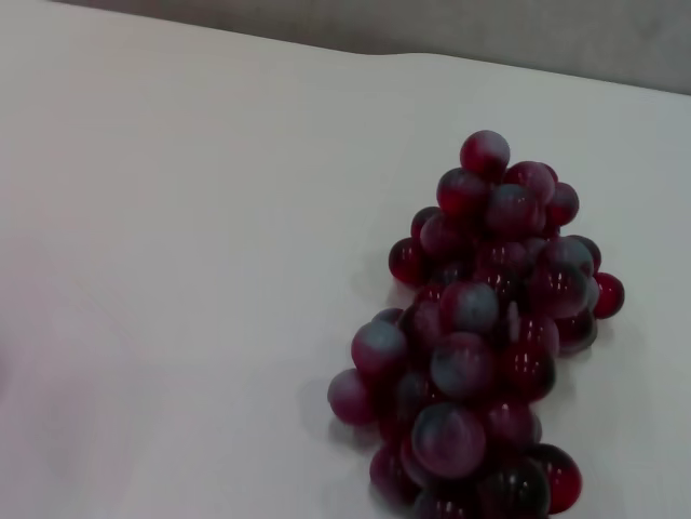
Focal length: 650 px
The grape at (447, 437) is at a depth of 188 millimetres.
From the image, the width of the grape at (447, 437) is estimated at 21 millimetres.
